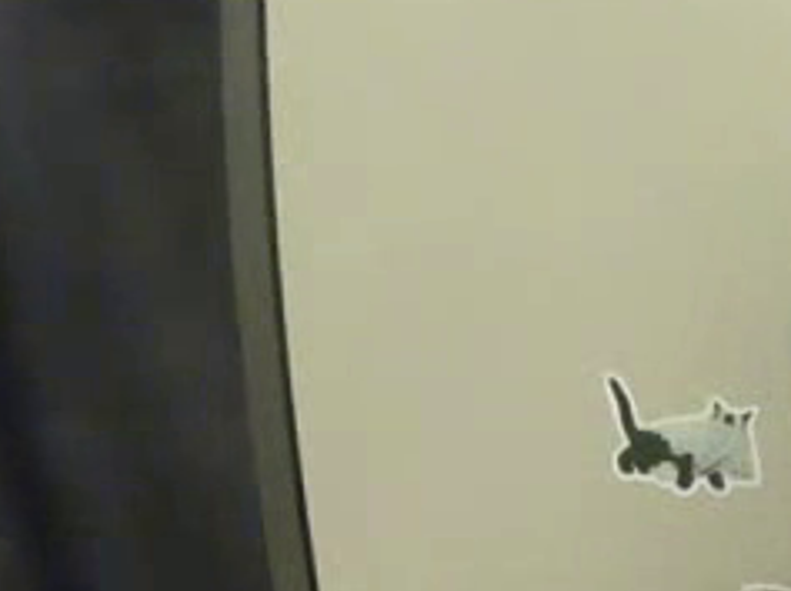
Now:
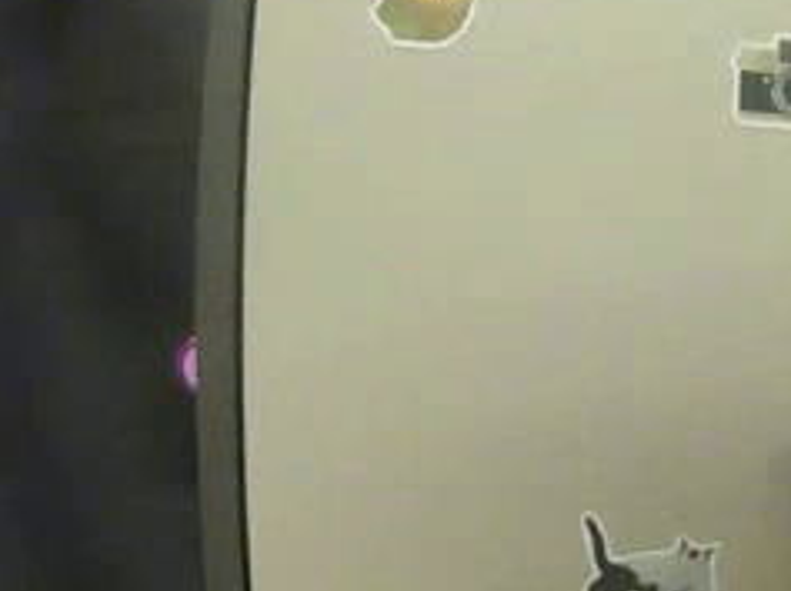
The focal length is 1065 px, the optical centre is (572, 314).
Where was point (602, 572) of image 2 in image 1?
[631, 441]
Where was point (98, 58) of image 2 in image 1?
[151, 1]
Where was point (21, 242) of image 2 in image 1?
[101, 187]
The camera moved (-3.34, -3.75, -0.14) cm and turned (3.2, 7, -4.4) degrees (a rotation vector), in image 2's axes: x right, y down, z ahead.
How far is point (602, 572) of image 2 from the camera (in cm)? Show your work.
In image 1: (631, 441)
Lens distortion: too large to triangulate
Estimated depth ~ 38.6 cm
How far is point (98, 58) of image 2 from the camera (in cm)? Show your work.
In image 1: (151, 1)
Lens distortion: too large to triangulate
Estimated depth ~ 67.5 cm
